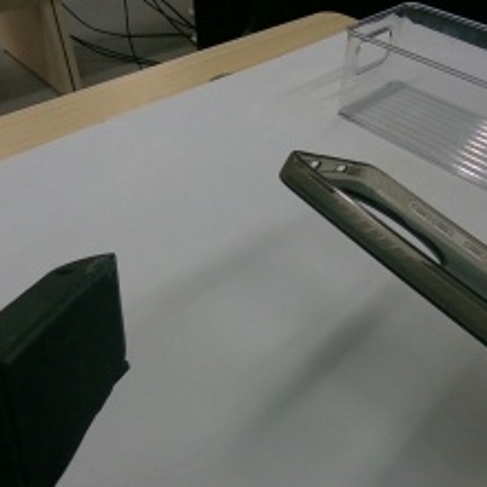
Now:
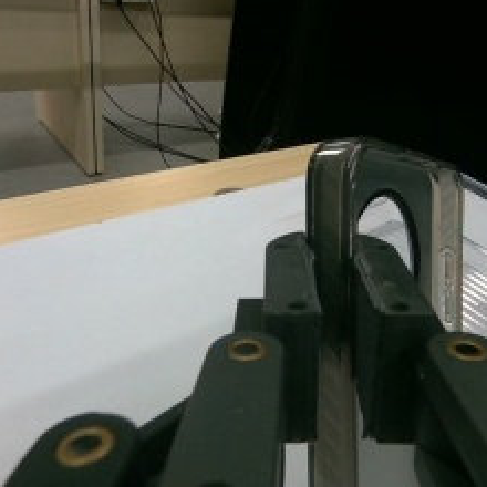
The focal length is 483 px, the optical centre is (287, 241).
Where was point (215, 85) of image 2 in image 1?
out of view
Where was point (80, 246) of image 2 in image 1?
[86, 148]
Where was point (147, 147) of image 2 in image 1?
[122, 61]
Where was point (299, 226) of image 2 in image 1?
[304, 99]
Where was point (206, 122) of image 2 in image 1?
[180, 25]
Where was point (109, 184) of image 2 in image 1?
[96, 89]
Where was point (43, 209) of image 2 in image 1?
[39, 120]
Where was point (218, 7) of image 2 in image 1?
out of view
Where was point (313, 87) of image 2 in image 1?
out of view
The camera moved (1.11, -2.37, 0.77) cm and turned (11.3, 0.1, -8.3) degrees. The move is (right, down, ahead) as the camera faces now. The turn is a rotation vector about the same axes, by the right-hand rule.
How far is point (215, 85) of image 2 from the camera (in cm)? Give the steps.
Match in image 1: out of view, so can't triangulate
Estimated depth ≈ 205.6 cm
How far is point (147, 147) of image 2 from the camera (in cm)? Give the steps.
Match in image 1: (122, 61)
Lens distortion: small
With the camera's turn undone = (122, 61) rotated by (-11.3, -0.1, 8.3) degrees = (150, 143)
Shift in y = 143 - 147 = -4 px, too small to triangulate
Estimated depth ≈ 197.2 cm
